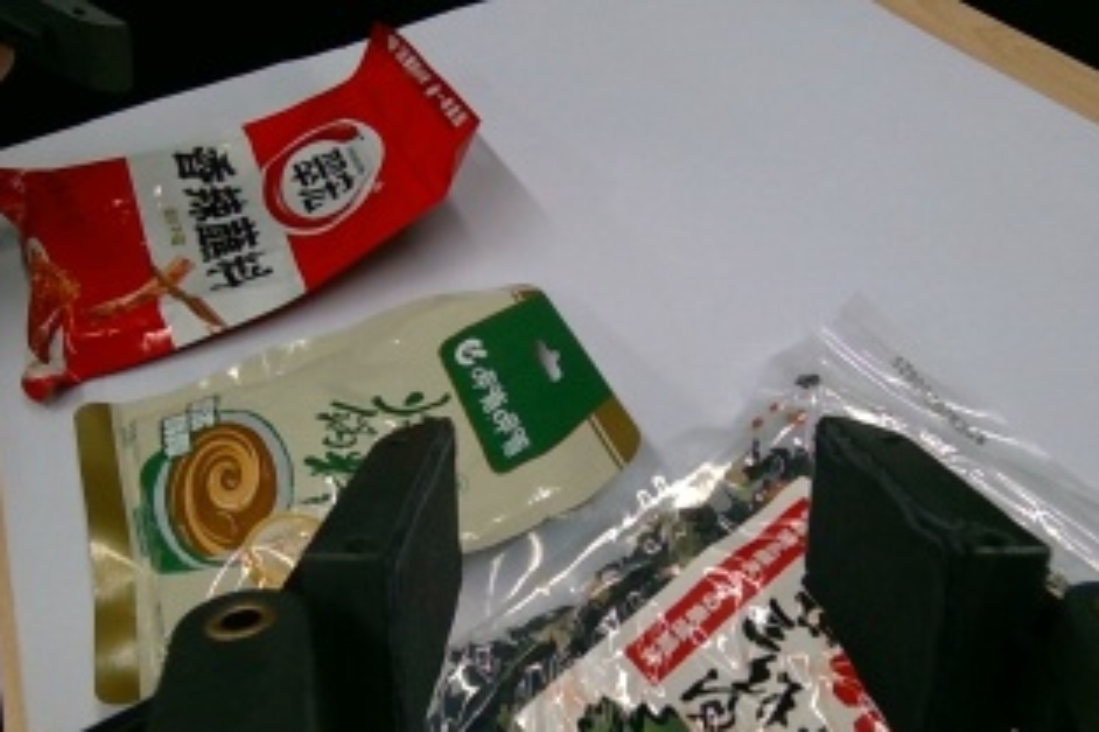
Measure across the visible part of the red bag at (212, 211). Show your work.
True size ≈ 19.8 cm
Endpoints: (29, 276), (479, 119)
Size in the image = sqrt((479 - 29)^2 + (276 - 119)^2) = 477 px
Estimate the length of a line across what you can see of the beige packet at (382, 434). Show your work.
True size ≈ 17.8 cm
Endpoints: (93, 560), (581, 349)
Size in the image = sqrt((581 - 93)^2 + (560 - 349)^2) = 532 px
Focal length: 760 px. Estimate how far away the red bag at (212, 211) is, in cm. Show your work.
Depth = focal length * true size / size in the image = 760 * 19.8 / 477 = 31.5 cm
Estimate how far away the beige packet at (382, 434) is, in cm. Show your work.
Depth = focal length * true size / size in the image = 760 * 17.8 / 532 = 25.4 cm
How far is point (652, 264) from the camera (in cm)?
33.1
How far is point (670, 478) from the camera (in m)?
0.26
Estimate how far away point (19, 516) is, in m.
0.28
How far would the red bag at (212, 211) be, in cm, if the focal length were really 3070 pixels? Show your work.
Depth = focal length * true size / size in the image = 3070 * 19.8 / 477 = 127.4 cm
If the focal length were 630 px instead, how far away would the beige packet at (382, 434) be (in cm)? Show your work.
Depth = focal length * true size / size in the image = 630 * 17.8 / 532 = 21.1 cm
